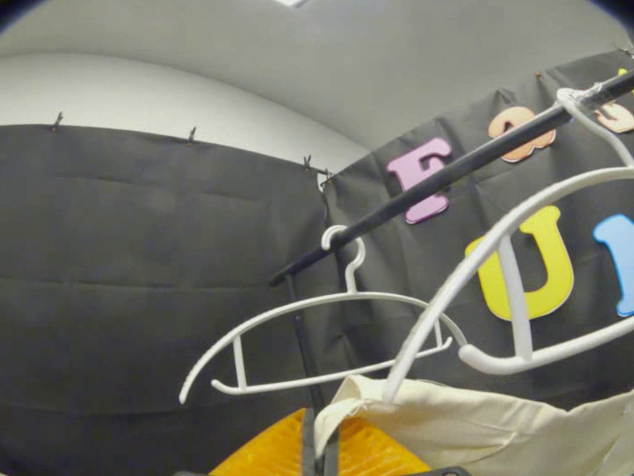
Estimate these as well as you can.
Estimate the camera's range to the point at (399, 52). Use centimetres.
About 177.9 cm.

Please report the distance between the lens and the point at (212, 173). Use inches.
About 43.4 in.

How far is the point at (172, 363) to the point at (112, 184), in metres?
About 0.699 m.

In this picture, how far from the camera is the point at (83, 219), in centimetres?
About 68.5 cm.

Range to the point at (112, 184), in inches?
About 31.7 in.

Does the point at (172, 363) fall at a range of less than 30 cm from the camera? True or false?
False.

